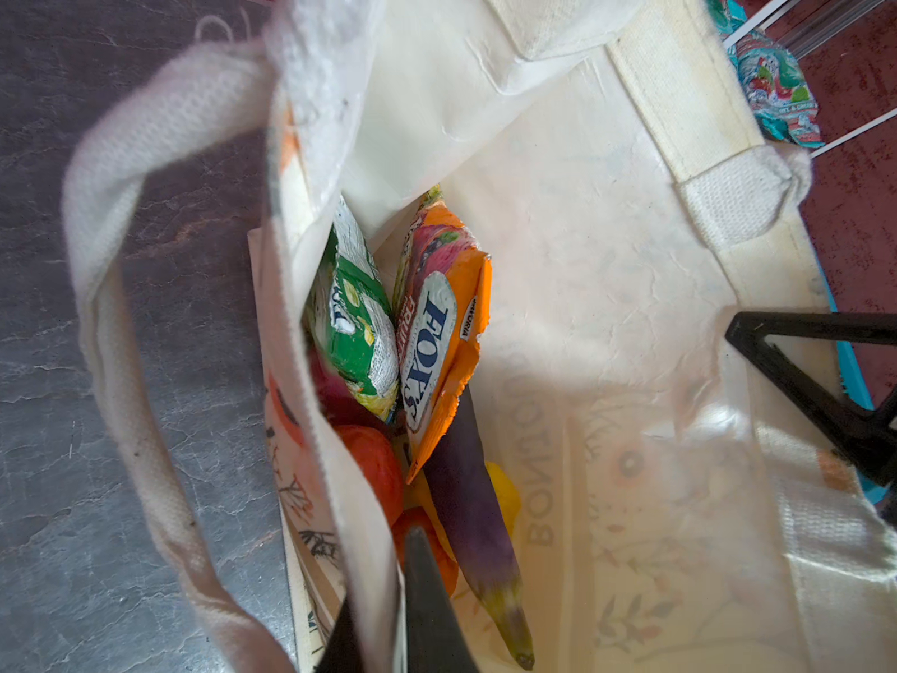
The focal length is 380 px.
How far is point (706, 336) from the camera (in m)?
0.195
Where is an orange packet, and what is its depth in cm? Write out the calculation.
Position in the image: (443, 274)
Edges: (432, 450), (446, 207)
Span in pixels = √((446 − 432)² + (450 − 207)²) = 243 px
Actual span ≈ 11.4 cm
Distance from the camera = focal length × actual span ÷ span in pixels = 380 × 11.4 ÷ 243 = 17.8 cm
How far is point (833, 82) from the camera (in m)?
0.572
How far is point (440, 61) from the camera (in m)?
0.124
